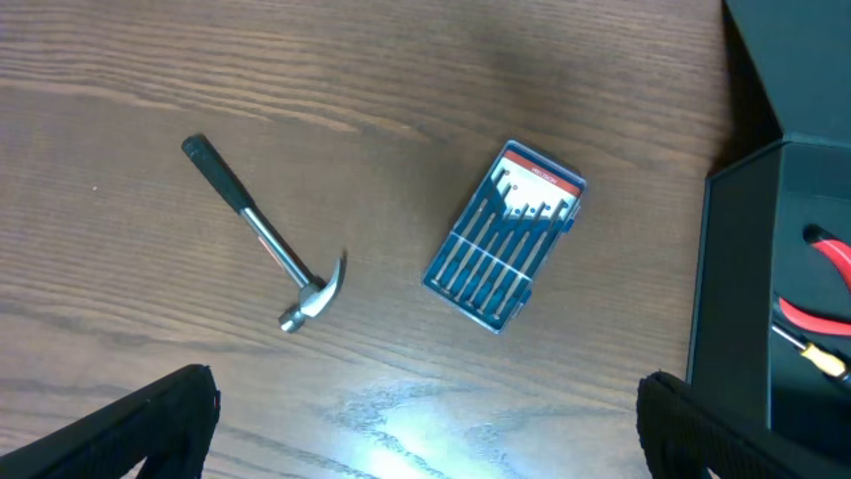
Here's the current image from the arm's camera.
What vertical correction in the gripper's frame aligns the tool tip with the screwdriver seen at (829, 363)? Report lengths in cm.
13.0 cm down

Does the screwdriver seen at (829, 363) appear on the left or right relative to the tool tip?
right

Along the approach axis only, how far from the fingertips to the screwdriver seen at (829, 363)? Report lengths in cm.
15.2 cm

